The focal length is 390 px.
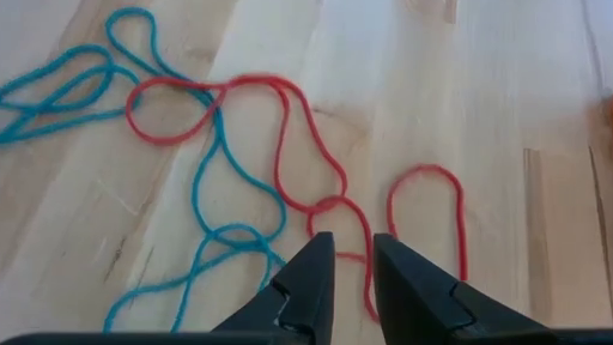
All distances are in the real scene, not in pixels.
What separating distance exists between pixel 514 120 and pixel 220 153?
166 millimetres

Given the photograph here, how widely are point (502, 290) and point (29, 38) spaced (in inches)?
10.21

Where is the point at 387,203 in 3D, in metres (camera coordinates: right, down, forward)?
(0.039, 0.015, 0.187)

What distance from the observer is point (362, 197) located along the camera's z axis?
18.7 cm

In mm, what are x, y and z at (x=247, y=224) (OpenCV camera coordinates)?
(-26, 23, 173)

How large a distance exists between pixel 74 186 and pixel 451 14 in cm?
23.7

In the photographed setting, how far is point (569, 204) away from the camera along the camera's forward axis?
20.2 cm

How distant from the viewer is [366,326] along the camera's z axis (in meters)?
0.161

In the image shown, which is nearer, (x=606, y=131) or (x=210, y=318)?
(x=210, y=318)

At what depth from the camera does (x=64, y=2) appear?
8.33 inches

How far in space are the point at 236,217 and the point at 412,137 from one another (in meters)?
0.101

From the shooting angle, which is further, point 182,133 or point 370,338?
point 182,133

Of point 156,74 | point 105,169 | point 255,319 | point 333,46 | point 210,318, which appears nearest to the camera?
point 255,319

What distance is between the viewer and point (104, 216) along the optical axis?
0.167 metres

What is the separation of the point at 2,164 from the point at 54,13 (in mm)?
87

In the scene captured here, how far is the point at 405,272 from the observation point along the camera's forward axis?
8.0cm

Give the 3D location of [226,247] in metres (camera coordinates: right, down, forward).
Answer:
(-0.034, 0.032, 0.168)

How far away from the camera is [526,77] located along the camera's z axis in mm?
238

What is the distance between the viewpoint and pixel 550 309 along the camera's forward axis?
6.89 inches

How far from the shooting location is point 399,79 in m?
0.222

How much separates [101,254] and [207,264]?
0.042 meters

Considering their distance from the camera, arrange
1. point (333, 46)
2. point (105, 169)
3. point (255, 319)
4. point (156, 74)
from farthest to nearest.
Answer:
point (333, 46) → point (156, 74) → point (105, 169) → point (255, 319)

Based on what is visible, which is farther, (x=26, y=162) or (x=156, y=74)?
(x=156, y=74)
